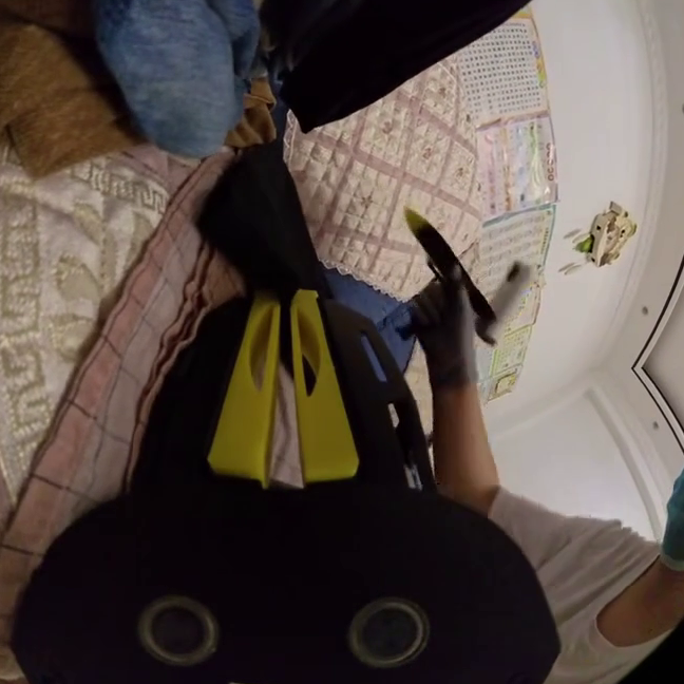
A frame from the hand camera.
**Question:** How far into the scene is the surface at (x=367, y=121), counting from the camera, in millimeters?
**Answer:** Estimated at 744 millimeters.

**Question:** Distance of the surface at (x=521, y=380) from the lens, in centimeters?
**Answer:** Close to 362.2 centimeters.

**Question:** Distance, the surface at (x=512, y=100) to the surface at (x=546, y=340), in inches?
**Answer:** Around 103.7 inches, point to point.

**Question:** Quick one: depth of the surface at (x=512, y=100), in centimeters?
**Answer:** Roughly 133.0 centimeters.

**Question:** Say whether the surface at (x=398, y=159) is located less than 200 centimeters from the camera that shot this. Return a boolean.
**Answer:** true

